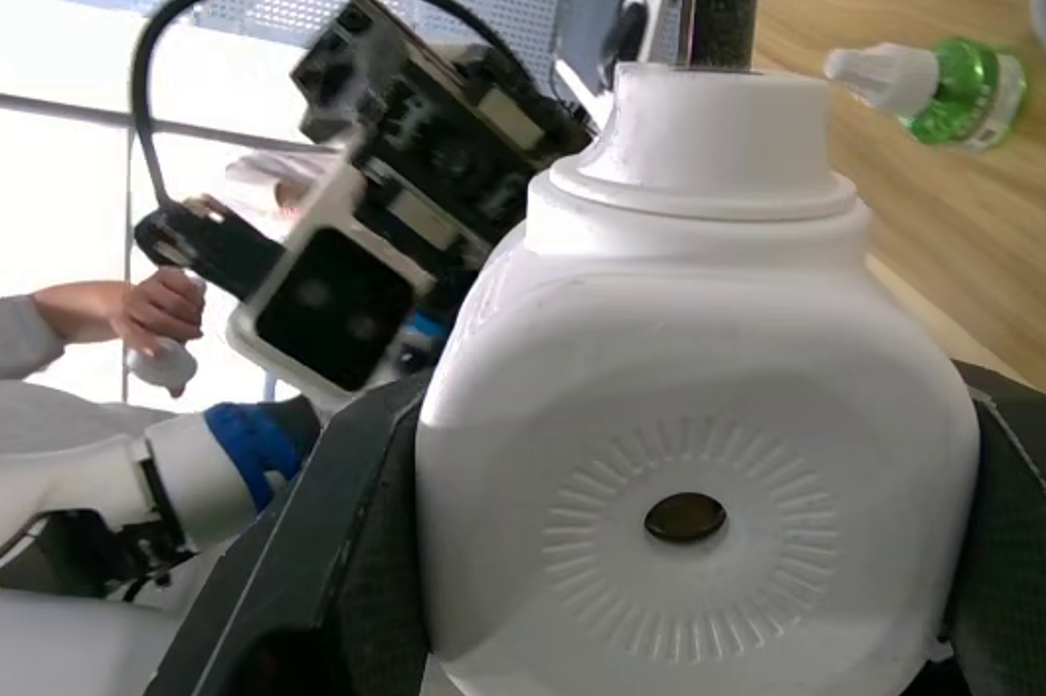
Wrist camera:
the white cap at (892, 76)_width (inches) = 1.0
the green liquid bottle real width (inches) = 1.5
the white cap at (892, 76) major axis length (inches) = 1.9
object length the green liquid bottle (inches) = 3.3
direct distance the green liquid bottle at (954, 93)–the white cap at (892, 76) (inches) = 1.1
